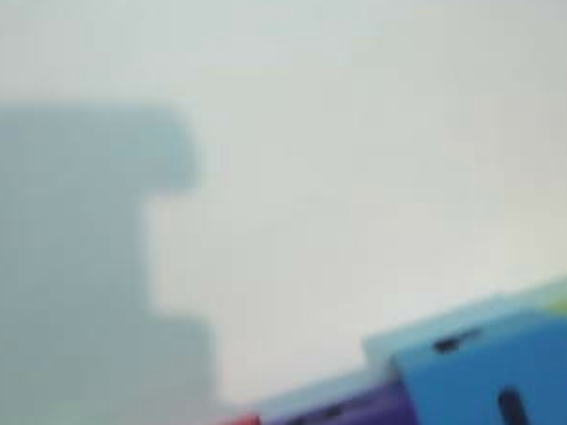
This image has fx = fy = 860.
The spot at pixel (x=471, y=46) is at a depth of 12 in.
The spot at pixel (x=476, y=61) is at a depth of 12 in.
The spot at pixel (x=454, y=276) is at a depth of 12 in.
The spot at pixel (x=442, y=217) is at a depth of 12 in.
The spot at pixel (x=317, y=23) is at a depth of 12 in.
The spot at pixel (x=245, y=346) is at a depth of 12 in.
